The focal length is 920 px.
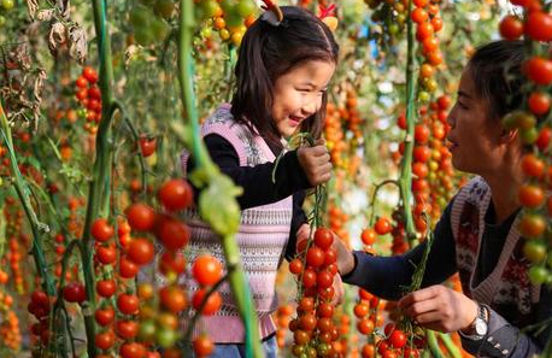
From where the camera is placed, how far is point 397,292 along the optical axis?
1883mm

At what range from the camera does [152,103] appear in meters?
2.84

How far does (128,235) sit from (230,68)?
21.7 inches

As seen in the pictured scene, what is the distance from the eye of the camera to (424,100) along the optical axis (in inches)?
80.5

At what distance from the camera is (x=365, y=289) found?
1899 mm

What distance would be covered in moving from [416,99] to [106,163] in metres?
1.24

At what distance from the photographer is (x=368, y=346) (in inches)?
76.4

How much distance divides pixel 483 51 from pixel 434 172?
1.93ft

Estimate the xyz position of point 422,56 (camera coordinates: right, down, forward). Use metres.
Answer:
(0.33, -0.28, 2.06)

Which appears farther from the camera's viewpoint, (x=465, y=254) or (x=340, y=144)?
(x=340, y=144)

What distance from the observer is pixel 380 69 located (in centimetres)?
336

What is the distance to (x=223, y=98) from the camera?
2.57m

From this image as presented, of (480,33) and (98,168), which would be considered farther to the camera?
(480,33)

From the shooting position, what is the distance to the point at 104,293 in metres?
1.09

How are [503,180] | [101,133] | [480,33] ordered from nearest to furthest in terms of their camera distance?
[101,133] < [503,180] < [480,33]

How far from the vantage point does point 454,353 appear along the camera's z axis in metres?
2.10

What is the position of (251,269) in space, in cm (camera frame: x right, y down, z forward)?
(-5, 18, 179)

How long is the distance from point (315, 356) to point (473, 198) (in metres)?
0.62

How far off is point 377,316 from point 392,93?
1.28 m

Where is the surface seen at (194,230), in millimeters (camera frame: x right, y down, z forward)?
(-153, 97, 1728)

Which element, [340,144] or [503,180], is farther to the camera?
[340,144]

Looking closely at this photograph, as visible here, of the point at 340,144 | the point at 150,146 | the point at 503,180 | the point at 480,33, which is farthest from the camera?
the point at 480,33

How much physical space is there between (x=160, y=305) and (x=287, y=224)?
3.30 feet
